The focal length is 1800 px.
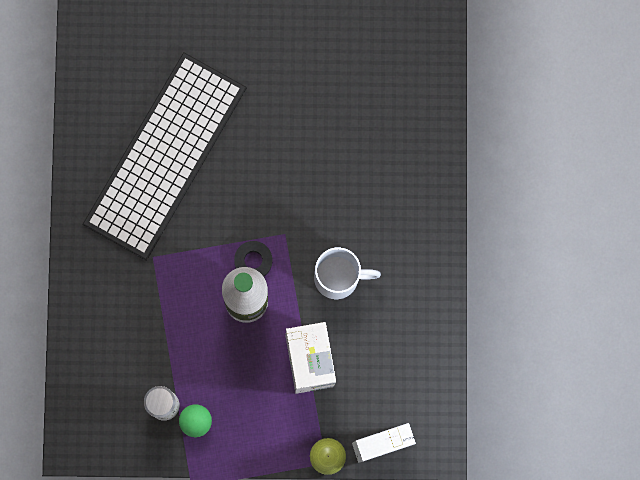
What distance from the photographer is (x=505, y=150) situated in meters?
3.99

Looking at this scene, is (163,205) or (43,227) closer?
(163,205)

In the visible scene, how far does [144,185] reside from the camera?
10.441 feet

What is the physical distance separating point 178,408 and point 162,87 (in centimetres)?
57.6

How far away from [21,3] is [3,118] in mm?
263

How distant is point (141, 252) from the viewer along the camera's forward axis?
3169 millimetres

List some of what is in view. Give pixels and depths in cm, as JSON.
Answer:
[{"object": "box", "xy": [383, 442], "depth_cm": 298.6}]

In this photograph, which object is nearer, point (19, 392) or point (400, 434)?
point (400, 434)

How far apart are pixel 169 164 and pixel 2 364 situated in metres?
0.92

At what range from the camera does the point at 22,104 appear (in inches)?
156.74

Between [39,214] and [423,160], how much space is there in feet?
3.57

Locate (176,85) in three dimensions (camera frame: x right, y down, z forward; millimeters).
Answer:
(-256, -275, 3208)

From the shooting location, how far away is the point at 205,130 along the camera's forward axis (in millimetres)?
3198

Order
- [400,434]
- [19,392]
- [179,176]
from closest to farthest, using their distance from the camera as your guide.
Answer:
[400,434], [179,176], [19,392]

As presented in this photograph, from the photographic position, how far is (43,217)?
3948mm

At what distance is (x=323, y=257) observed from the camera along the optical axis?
122.85 inches

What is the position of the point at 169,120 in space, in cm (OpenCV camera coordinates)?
(-26.8, -21.3, 320.2)

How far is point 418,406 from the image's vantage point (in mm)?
3157
